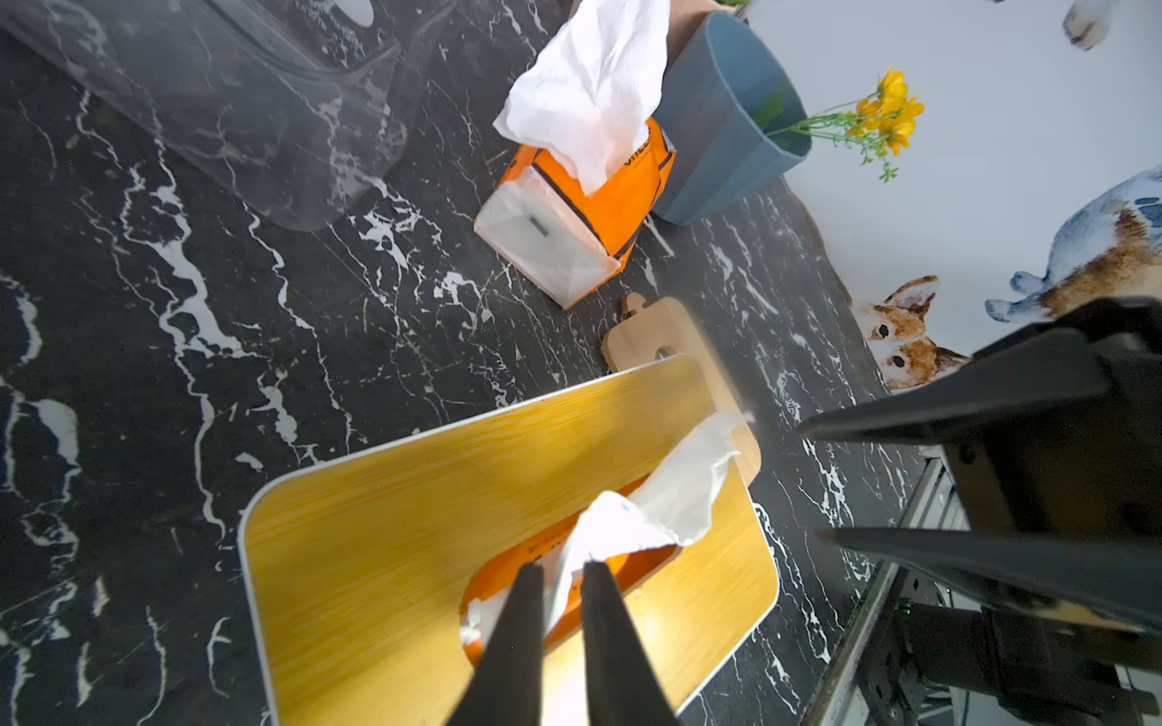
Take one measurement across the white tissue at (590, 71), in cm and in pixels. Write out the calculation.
Physical size: about 7.5 cm
Edges: (549, 42), (651, 114)
Size in the image = sqrt((651 - 549)^2 + (114 - 42)^2) = 125 px
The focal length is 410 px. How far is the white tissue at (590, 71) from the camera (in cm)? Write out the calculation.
Distance from the camera = focal length * physical size / size in the image = 410 * 7.5 / 125 = 24.6 cm
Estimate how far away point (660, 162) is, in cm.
32.0
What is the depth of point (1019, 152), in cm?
47.4
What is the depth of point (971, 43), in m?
0.481
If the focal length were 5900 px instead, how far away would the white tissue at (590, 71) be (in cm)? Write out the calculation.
Distance from the camera = focal length * physical size / size in the image = 5900 * 7.5 / 125 = 354.0 cm
